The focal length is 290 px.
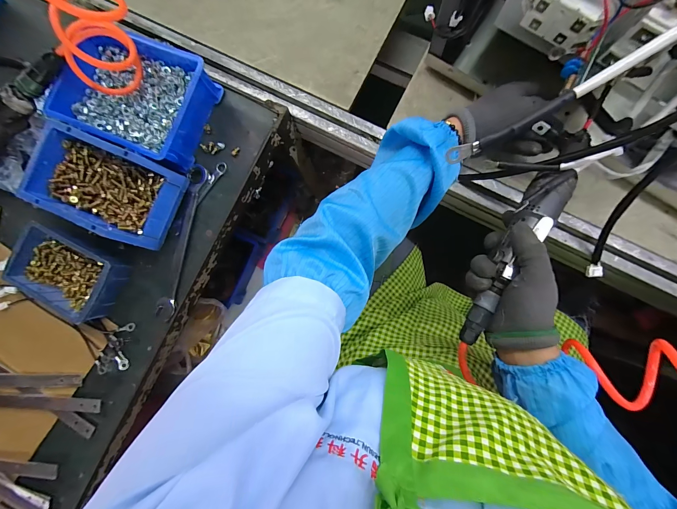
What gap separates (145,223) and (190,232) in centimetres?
5.8

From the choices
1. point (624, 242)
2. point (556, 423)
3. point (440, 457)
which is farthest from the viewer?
point (624, 242)

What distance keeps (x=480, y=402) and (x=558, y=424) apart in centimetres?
10.0

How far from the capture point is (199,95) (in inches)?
15.71

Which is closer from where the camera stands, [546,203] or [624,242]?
[546,203]

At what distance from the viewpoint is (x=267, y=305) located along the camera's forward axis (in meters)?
0.230

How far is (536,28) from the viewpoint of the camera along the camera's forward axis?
0.313 metres

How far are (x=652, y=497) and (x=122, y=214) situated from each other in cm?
66.8

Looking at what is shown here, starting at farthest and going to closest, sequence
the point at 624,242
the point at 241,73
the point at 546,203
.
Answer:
the point at 241,73, the point at 624,242, the point at 546,203

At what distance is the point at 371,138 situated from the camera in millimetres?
436

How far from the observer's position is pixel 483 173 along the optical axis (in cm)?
40.4

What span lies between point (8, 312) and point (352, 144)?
23.79 inches

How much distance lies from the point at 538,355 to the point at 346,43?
0.486 meters

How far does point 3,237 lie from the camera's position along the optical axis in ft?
1.546

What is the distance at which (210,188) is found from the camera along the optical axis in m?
0.435

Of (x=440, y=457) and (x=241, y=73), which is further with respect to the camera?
(x=241, y=73)

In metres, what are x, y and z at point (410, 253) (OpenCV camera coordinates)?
(0.149, -0.002, 0.599)

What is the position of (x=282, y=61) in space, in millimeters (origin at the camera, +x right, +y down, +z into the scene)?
(-87, -300, 449)

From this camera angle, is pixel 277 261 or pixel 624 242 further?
pixel 624 242

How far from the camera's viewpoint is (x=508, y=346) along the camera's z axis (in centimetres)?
30.1

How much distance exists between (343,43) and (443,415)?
502 mm

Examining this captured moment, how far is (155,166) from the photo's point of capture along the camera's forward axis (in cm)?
38.0

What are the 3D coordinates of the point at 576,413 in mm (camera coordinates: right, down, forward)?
(221, 148, 268)
